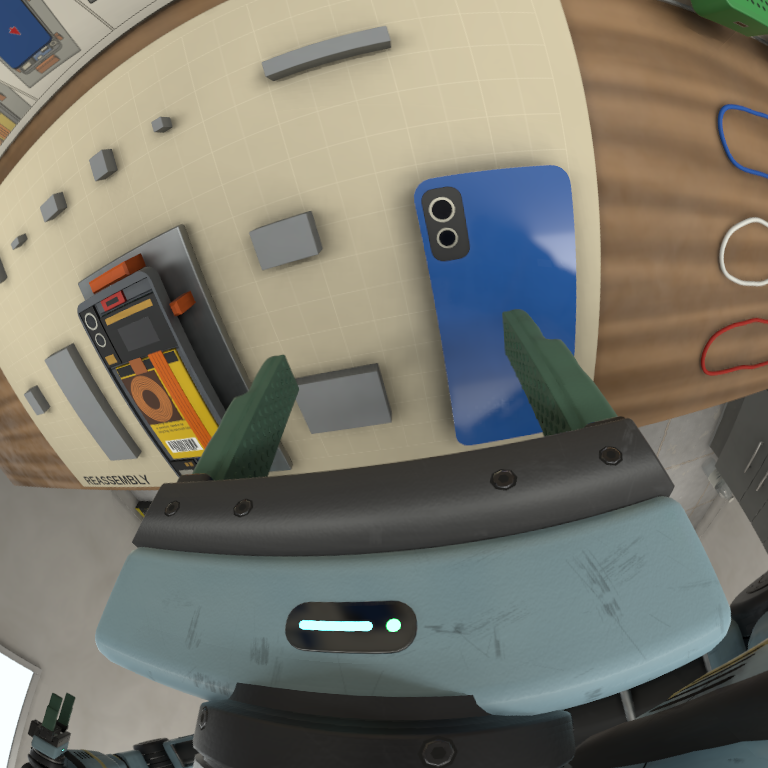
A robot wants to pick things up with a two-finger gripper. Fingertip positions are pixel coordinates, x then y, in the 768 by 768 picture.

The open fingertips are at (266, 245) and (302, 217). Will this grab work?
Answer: No

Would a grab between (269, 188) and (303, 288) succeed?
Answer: Yes

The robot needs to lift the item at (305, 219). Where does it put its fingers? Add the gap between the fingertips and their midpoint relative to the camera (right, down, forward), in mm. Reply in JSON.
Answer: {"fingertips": [[276, 199], [301, 277]], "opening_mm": 45, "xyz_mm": [-50, -76, 171]}

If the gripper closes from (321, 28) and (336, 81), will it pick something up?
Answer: Yes

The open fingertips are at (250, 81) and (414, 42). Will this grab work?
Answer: Yes

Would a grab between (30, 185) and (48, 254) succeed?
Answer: No

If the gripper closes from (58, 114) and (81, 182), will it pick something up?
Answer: No

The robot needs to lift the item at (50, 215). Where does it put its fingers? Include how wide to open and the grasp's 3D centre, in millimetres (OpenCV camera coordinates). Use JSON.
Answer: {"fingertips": [[50, 184], [63, 228]], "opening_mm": 36, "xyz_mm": [-225, -122, 149]}

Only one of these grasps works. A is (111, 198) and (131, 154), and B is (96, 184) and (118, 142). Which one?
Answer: B

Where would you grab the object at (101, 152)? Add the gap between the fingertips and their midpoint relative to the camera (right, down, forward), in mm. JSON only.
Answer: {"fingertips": [[90, 177], [125, 150]], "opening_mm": 35, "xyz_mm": [-167, -132, 140]}

